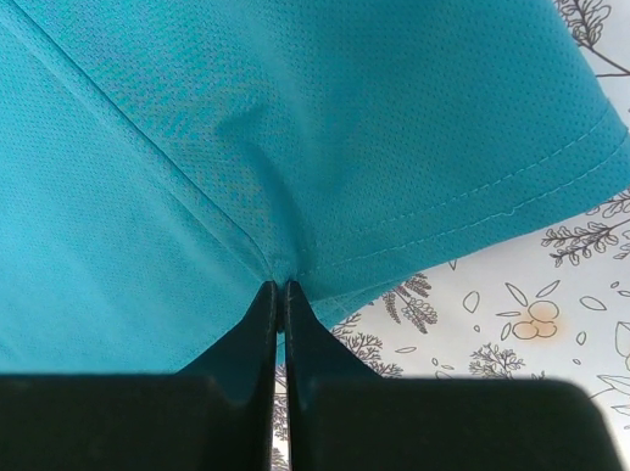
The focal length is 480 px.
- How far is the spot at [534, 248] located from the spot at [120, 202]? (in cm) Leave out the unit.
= 13.4
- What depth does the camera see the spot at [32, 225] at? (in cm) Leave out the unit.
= 17.1
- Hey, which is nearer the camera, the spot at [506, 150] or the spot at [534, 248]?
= spot at [506, 150]
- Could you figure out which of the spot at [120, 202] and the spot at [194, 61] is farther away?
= spot at [120, 202]
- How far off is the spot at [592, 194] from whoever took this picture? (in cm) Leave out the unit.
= 12.4
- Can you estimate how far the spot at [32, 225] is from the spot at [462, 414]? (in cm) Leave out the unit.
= 18.1
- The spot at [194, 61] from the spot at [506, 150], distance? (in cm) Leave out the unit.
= 8.6
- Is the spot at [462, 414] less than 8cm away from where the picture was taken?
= Yes
